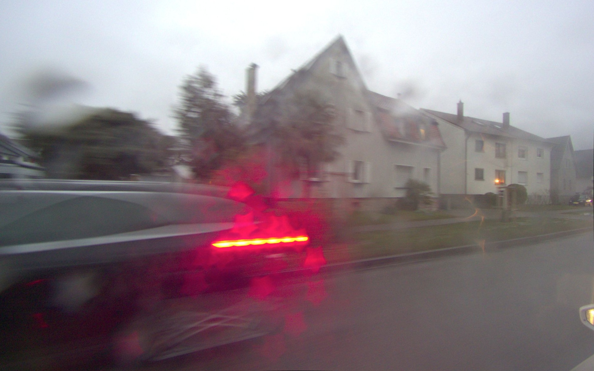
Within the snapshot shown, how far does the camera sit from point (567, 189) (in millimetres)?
42375

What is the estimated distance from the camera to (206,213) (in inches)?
118

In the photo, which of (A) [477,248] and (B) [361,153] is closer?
(A) [477,248]

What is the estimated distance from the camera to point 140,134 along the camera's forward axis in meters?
10.4

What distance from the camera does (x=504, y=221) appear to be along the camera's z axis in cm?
1277

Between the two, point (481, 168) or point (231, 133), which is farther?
point (481, 168)

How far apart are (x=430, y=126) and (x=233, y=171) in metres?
16.7

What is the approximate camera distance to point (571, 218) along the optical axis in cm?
1489

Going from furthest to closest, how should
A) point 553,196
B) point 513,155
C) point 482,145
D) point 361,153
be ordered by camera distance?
point 553,196 → point 513,155 → point 482,145 → point 361,153

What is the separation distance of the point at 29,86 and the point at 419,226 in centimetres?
1270

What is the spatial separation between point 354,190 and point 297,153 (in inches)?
178

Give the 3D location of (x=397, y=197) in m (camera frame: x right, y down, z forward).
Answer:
(6.41, 0.62, 19.89)

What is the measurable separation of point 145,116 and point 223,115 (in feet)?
12.5

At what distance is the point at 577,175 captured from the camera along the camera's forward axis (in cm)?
4988

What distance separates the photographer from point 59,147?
8250 millimetres

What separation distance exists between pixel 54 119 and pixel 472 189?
109ft

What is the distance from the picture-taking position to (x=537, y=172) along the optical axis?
120 feet

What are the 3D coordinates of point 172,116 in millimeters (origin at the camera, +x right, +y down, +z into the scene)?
(-5691, -3067, 13679)

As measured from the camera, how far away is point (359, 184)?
17801 millimetres

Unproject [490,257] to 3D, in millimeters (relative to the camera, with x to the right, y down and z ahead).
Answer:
(4454, 1567, 7090)

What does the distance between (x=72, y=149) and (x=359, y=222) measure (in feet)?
34.2

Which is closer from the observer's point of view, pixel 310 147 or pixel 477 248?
pixel 477 248

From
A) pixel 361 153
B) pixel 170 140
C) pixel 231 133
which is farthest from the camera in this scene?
pixel 361 153
